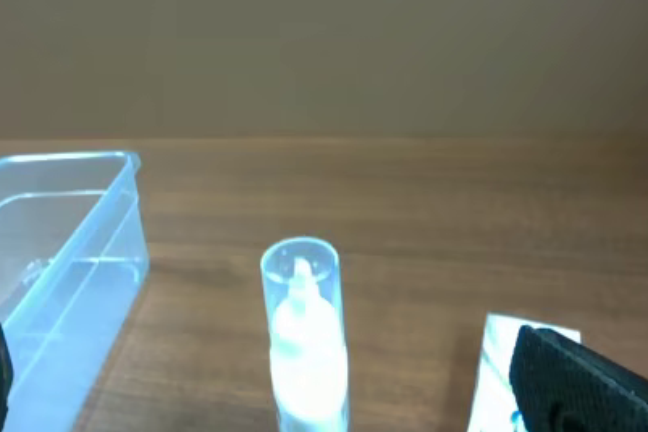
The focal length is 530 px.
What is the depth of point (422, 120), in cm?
58.9
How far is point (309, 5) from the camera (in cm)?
55.5
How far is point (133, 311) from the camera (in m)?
0.382
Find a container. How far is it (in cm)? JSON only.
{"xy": [37, 225], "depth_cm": 42.7}
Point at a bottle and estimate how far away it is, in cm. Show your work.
Position in the image: (299, 261)
Opposite edges: (270, 347), (344, 341)
Span in pixels = √((344 - 270)² + (347 - 341)²) = 74 px
Actual span ≈ 2.8 cm
Depth = focal length · actual span / span in pixels = 530 · 2.8 / 74 = 20.1 cm
